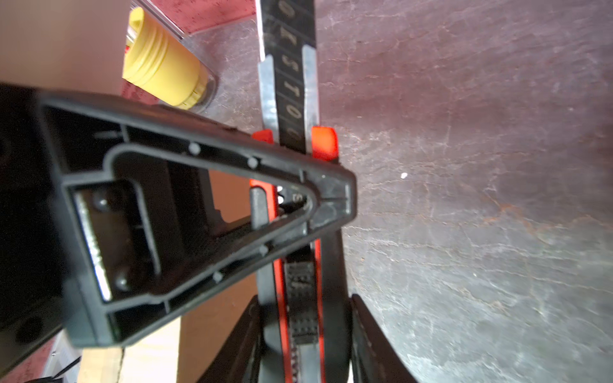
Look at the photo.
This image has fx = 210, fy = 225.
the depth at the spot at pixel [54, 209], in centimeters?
About 5.7 centimeters.
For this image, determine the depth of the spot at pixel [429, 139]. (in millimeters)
About 249 millimeters.
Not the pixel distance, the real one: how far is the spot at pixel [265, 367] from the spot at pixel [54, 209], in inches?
About 3.2 inches.
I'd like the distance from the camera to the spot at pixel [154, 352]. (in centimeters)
About 14.7 centimeters.
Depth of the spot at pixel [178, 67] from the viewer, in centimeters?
About 40.2 centimeters.
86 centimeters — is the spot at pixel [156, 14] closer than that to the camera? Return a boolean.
True
